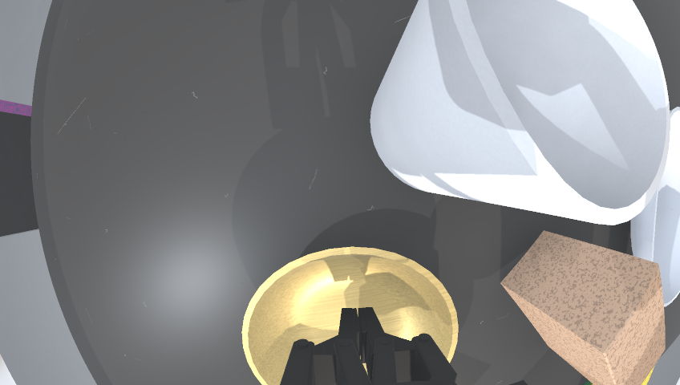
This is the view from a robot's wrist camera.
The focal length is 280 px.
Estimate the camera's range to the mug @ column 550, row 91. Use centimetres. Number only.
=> 8
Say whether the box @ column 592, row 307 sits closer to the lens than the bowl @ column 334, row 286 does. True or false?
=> True.
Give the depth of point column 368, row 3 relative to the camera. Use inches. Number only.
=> 5
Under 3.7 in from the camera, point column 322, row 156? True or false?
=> False.
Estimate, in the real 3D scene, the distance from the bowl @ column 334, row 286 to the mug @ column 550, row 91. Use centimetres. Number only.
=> 13
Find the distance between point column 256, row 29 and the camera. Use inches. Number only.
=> 5
